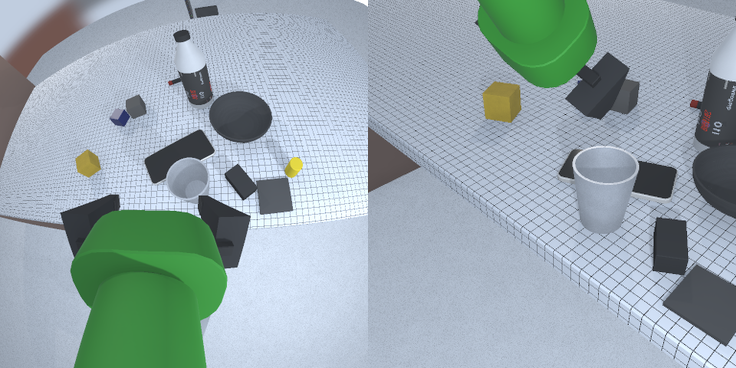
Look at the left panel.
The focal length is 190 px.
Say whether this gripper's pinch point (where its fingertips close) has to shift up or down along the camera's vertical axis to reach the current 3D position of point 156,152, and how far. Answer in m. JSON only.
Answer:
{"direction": "up", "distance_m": 0.090}

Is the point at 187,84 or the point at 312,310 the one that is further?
the point at 312,310

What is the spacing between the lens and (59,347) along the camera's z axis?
2.999 ft

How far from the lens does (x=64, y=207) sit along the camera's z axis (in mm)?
462

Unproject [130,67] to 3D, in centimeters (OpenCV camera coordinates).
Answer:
(-20.0, -44.4, 59.0)

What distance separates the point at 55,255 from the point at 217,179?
1.492 meters

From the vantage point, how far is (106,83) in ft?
1.952

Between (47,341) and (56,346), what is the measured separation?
0.483 ft

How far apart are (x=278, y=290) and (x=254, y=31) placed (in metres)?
1.187

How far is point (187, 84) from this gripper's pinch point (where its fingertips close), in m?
0.308

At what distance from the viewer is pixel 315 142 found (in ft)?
1.130

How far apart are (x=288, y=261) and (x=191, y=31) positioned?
1172mm

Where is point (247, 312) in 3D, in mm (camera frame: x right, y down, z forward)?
(347, 684, 787)

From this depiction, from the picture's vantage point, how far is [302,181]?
0.330m

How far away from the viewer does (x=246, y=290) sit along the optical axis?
83.2 cm

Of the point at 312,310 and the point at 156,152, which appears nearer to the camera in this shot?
the point at 156,152

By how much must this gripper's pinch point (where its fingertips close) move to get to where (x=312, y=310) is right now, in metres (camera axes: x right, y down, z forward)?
(0.739, 0.672, 0.516)

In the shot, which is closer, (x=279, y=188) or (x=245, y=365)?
(x=279, y=188)

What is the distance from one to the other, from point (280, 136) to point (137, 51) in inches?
25.75

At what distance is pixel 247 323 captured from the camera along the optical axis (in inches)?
30.21

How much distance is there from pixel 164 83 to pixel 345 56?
2.246 ft

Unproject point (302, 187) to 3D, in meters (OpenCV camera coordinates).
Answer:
(0.241, 0.007, 0.327)

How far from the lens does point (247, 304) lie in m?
0.804

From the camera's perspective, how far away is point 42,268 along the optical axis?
1.183m
